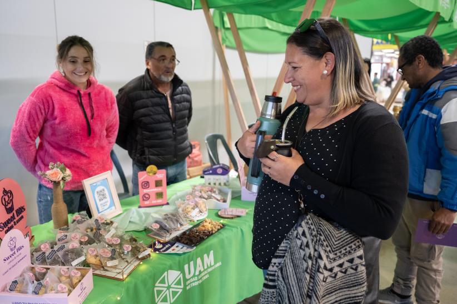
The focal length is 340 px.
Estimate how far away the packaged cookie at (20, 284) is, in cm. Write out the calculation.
Endpoints: (6, 286), (33, 286)
Actual size ~ 8.8 cm
Apparent size = 33 - 6 = 27 px
Distance = focal length * actual size / apparent size = 340 * 8.8 / 27 = 110.8 cm
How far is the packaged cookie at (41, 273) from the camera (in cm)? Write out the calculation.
Endpoints: (40, 266), (40, 280)
Actual size ~ 5.0 cm
Apparent size = 280 - 266 = 14 px
Distance = focal length * actual size / apparent size = 340 * 5.0 / 14 = 121.4 cm
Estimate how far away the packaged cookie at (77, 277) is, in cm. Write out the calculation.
Endpoints: (74, 268), (74, 288)
Actual size ~ 7.0 cm
Apparent size = 288 - 268 = 20 px
Distance = focal length * actual size / apparent size = 340 * 7.0 / 20 = 119.0 cm
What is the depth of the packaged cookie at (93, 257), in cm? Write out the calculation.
Endpoints: (89, 246), (96, 269)
Actual size ~ 9.6 cm
Apparent size = sqrt((96 - 89)**2 + (269 - 246)**2) = 24 px
Distance = focal length * actual size / apparent size = 340 * 9.6 / 24 = 136.0 cm
